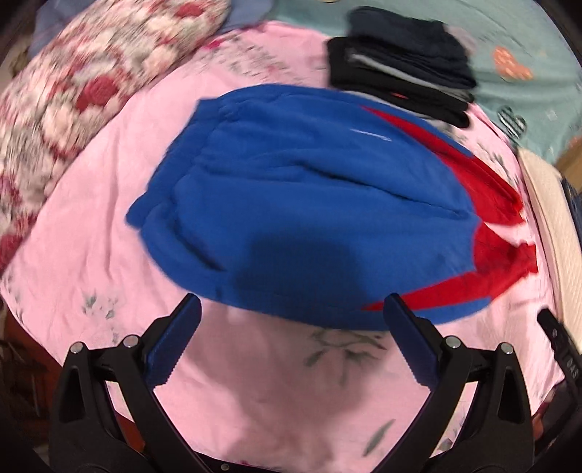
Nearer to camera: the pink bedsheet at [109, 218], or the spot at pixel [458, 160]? the pink bedsheet at [109, 218]
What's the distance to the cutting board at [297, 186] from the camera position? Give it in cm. cutting board not visible
